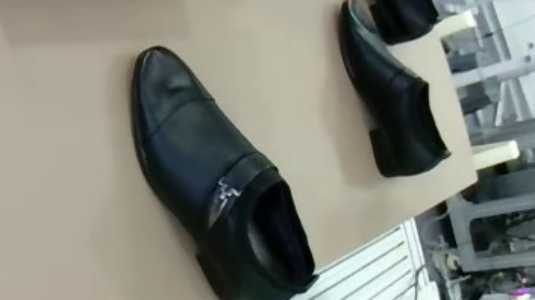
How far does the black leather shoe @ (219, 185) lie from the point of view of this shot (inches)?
19.1 in.
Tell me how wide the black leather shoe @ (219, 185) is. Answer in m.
Just about 0.097 m.
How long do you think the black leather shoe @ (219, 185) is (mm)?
About 268 mm.
